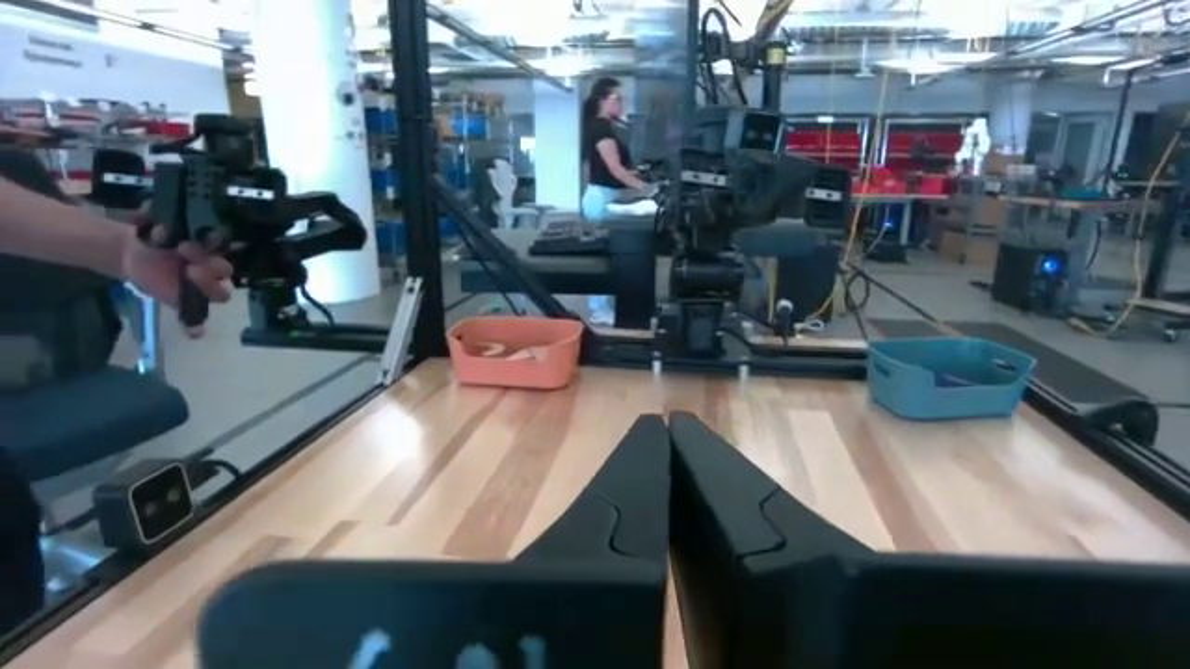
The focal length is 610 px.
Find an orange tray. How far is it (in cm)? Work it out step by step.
Pixel: (514, 352)
Opposite edges: (448, 348), (578, 355)
Size in pixels = √((578 − 448)² + (355 − 348)²) = 130 px
Actual size ≈ 15.1 cm
Depth = focal length × actual size / size in pixels = 610 × 15.1 / 130 = 70.9 cm
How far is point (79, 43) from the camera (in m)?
3.73
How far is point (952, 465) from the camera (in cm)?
53.3
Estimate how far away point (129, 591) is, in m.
0.36
